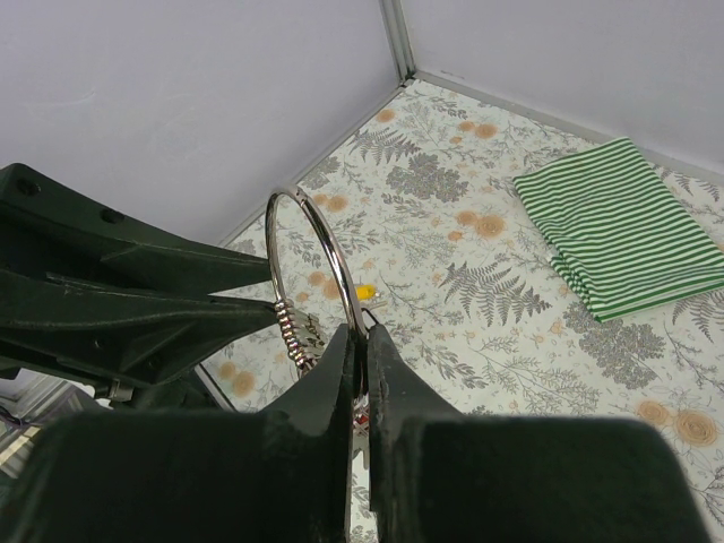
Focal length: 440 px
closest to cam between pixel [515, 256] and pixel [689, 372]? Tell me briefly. Pixel [689, 372] is nearer.
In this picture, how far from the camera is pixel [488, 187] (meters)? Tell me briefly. That's 0.739 m.
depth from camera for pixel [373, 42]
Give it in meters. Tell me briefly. I'd estimate 0.910 m.
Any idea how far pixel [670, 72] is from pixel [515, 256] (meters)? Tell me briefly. Roughly 0.319 m in a straight line.
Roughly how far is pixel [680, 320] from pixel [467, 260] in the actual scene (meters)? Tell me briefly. Close to 0.281 m.
